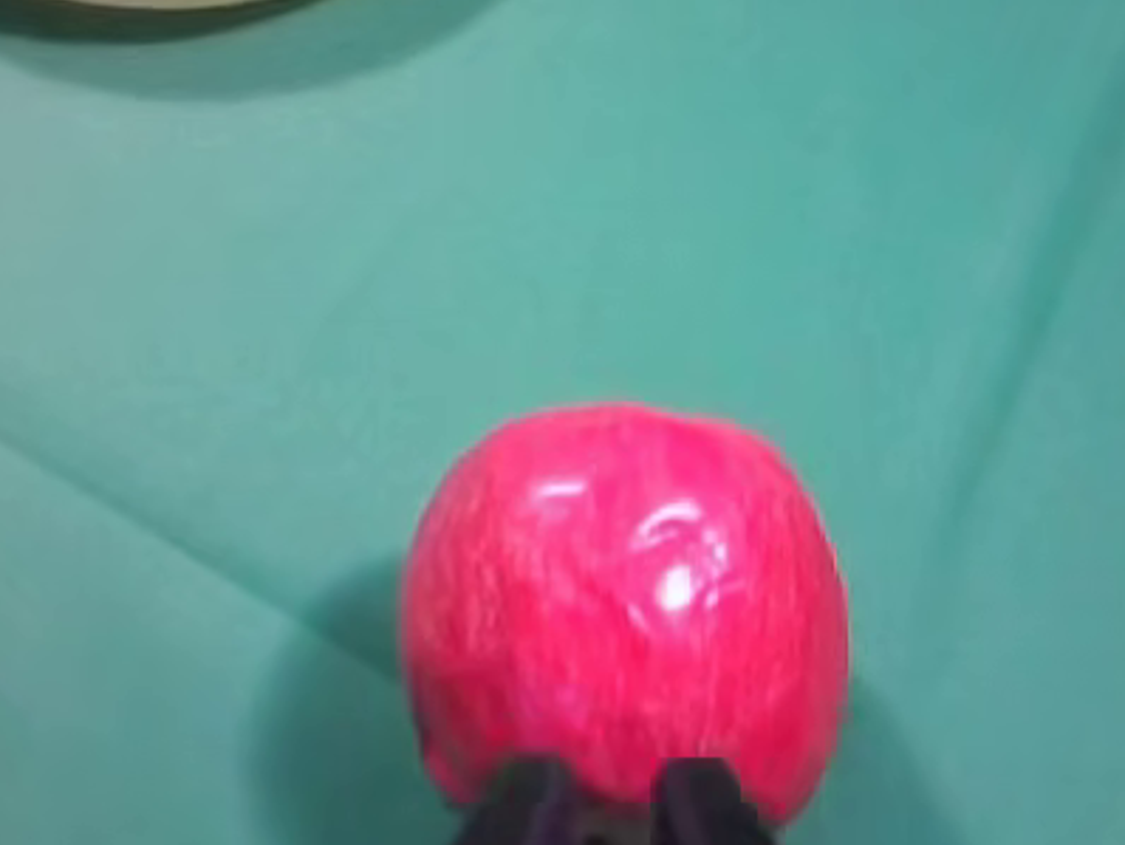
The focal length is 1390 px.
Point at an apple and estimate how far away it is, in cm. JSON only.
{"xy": [626, 606], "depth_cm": 20.2}
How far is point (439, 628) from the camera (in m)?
0.214
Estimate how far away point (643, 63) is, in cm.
33.3
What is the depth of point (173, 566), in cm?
28.0
